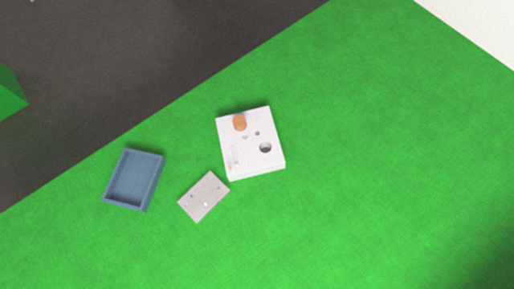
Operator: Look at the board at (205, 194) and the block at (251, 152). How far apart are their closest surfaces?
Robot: 0.6 inches
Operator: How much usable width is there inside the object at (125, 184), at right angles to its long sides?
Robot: 3.7 inches
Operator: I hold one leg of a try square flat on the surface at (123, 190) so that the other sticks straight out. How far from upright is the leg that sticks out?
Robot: 0°
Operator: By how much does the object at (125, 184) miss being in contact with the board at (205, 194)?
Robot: 2.7 inches
